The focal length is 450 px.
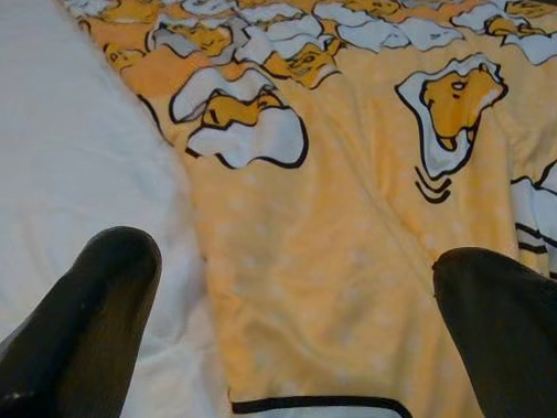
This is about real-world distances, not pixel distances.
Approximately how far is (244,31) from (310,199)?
1.368ft

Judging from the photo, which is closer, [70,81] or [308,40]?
[70,81]

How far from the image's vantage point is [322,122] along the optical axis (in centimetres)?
44.9

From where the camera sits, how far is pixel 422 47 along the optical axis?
2.115ft

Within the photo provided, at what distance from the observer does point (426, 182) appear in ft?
1.262

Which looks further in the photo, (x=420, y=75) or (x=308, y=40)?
(x=308, y=40)

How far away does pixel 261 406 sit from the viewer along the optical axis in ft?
0.807

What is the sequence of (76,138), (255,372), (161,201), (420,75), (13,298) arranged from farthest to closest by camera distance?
(420,75)
(76,138)
(161,201)
(13,298)
(255,372)

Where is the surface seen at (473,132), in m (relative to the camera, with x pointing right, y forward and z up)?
(0.189, 0.443, 0.074)

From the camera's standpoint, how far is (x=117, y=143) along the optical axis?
45.4cm

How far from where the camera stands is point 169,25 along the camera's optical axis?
2.321 feet

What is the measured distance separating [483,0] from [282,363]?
833 mm

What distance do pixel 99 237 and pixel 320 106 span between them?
1.361 ft

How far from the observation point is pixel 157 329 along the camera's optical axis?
283 millimetres

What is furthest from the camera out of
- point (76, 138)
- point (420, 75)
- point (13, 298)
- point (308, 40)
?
point (308, 40)

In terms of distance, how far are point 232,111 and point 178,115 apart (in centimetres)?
6.3

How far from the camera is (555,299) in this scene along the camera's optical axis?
0.241 ft

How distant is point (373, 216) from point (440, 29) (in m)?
0.498

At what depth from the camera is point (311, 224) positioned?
33.6cm

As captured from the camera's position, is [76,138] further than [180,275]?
Yes

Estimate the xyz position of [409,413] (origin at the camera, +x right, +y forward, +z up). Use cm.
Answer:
(8.0, 27.0, -12.4)

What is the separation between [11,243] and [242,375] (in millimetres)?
217

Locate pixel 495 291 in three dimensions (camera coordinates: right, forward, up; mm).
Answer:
(39, 82, -15)
